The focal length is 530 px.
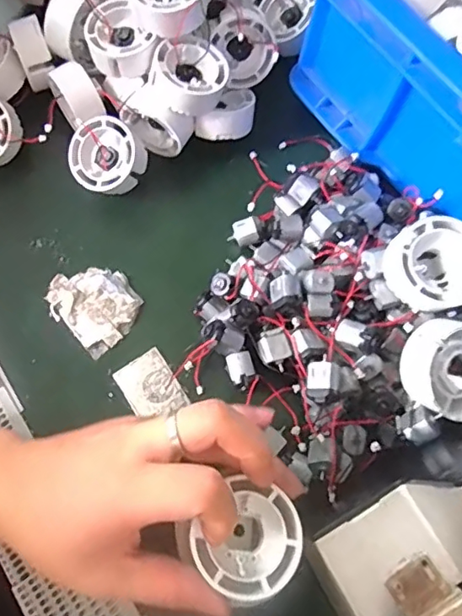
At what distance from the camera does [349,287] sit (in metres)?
0.35

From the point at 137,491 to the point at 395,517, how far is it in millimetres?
133

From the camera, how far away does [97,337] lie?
0.37 metres

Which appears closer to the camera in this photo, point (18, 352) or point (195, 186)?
point (18, 352)

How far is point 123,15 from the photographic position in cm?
37.5

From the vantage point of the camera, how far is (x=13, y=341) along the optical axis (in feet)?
1.21

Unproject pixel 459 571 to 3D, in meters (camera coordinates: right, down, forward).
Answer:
(0.109, 0.126, 0.273)

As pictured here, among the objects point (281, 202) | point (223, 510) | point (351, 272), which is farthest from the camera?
point (281, 202)

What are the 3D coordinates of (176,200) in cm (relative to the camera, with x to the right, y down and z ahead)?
(-4.4, -8.7, 41.7)

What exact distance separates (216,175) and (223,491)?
26.3cm

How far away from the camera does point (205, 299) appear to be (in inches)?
14.70

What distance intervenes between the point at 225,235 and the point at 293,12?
0.670ft

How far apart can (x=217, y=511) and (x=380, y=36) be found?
29.1 centimetres

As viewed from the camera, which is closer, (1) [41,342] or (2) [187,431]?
(2) [187,431]

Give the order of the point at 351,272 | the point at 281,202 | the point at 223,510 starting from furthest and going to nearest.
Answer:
the point at 281,202 > the point at 351,272 > the point at 223,510

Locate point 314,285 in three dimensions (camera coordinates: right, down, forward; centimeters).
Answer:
(5.4, -1.5, 34.5)

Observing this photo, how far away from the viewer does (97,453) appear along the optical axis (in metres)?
0.25

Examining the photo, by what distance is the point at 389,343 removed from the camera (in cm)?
33.8

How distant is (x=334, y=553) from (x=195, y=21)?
1.110ft

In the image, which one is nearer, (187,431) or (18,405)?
(187,431)

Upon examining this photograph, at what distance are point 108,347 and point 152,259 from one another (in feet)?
0.24

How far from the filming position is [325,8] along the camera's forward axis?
0.36 meters

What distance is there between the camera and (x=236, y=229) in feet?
1.30
